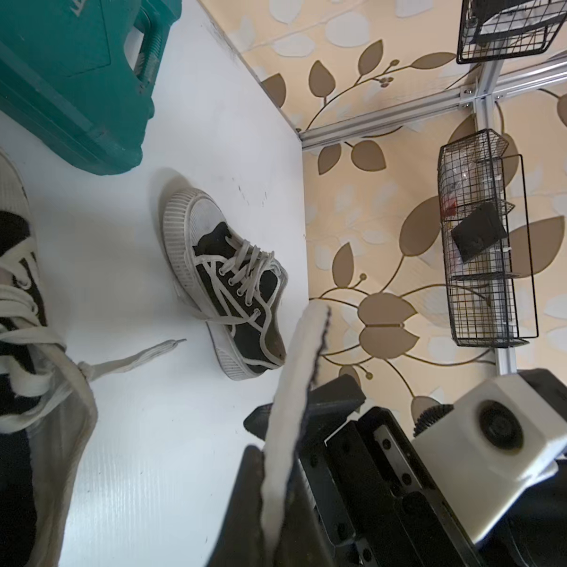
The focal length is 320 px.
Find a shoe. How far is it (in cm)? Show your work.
Location: (231, 278)
Opposite edges: (187, 301), (273, 254)
Size in pixels = √((273 − 187)² + (301 − 254)²) = 98 px
Real size ≈ 11.4 cm
Depth = focal length × real size ÷ size in pixels = 320 × 11.4 ÷ 98 = 37.2 cm
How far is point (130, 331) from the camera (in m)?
0.295
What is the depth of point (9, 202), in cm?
17.8
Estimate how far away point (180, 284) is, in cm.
35.8
